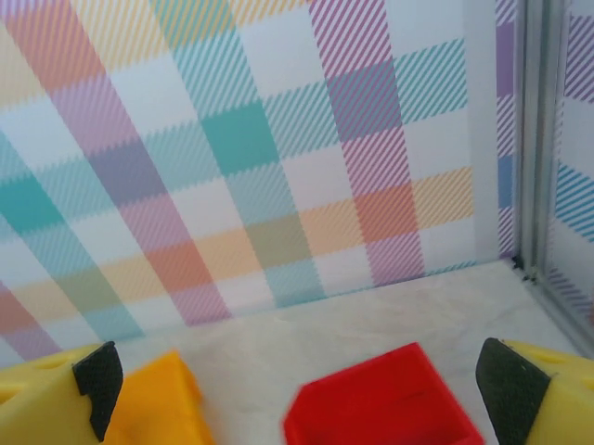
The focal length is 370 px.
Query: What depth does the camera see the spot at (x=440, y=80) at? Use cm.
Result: 47.0
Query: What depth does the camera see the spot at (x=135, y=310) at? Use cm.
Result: 65.8
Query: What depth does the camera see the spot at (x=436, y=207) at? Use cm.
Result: 56.3
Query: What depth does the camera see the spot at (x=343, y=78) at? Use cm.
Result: 46.6
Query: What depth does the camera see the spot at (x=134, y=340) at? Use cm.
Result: 67.8
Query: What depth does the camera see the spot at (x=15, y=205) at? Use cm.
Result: 54.9
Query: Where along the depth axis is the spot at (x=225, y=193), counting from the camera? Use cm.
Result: 54.3
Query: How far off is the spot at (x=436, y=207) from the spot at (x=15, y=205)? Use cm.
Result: 64.5
